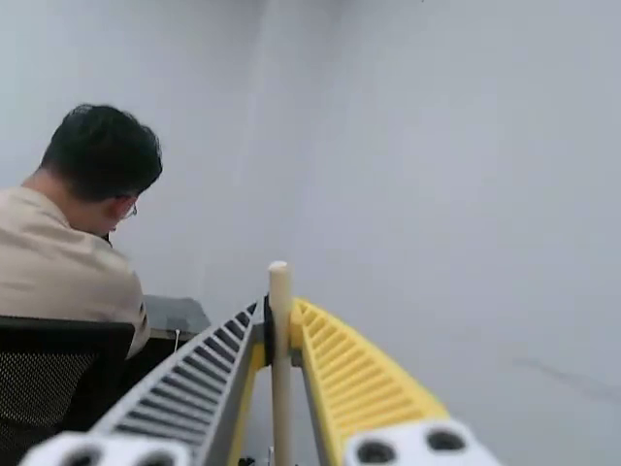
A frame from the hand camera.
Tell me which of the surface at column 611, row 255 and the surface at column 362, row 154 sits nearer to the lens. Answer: surface at column 611, row 255
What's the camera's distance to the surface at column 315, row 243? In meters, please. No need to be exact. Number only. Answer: 1.4
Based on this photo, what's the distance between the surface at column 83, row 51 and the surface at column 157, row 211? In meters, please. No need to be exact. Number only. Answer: 0.6
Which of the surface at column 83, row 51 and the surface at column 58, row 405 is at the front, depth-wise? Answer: surface at column 58, row 405
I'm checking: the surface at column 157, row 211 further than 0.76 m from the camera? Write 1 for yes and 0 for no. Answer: 1
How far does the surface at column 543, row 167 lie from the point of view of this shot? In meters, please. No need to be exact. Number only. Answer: 0.8
